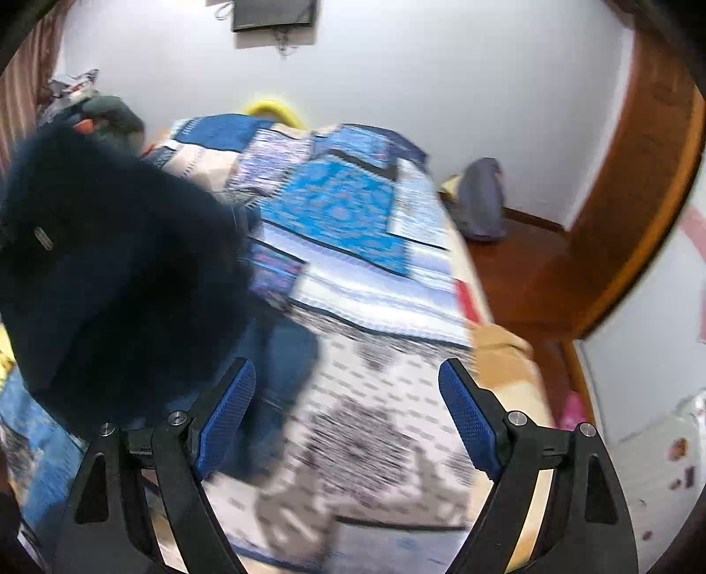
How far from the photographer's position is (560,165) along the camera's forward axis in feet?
3.896

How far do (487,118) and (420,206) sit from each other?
3.713ft

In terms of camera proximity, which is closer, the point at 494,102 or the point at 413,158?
the point at 413,158

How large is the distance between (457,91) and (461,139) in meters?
0.285

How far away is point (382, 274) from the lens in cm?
37.8

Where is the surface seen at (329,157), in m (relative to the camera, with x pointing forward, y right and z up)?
(0.507, -0.029, 0.277)

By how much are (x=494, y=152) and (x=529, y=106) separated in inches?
15.11

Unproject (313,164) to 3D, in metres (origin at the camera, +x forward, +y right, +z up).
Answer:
(0.500, -0.062, 0.258)

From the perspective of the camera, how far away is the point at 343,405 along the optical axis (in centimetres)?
23.2

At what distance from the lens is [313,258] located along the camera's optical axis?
358 mm

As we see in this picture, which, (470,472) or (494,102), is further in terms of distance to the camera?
(494,102)

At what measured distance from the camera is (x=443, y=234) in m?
0.509

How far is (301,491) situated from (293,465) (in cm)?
2.3

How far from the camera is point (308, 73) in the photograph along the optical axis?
1011 millimetres

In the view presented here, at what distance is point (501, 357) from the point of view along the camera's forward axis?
0.305 m

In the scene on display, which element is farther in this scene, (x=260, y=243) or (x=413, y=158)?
(x=413, y=158)

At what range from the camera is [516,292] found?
3.622 ft
